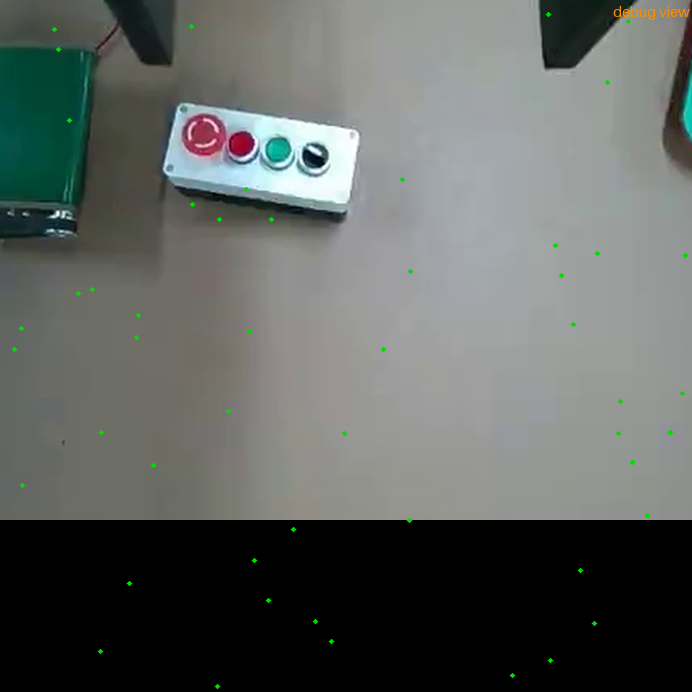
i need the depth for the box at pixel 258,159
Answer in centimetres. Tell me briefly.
Around 55.9 cm.
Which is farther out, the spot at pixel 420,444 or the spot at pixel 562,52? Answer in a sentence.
The spot at pixel 420,444 lies farther out.
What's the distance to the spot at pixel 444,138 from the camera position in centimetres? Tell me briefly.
Roughly 64.1 cm from the viewpoint.
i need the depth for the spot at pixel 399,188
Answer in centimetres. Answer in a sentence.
The depth is 63.0 cm.
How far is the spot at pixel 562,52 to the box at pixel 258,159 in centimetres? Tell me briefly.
Straight line: 43.8 cm.
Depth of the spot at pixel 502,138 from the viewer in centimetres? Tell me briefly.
Depth: 64.3 cm.
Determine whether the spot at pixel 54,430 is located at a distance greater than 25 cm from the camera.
yes
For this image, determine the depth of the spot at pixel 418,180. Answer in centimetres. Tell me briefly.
63.2 cm or so.
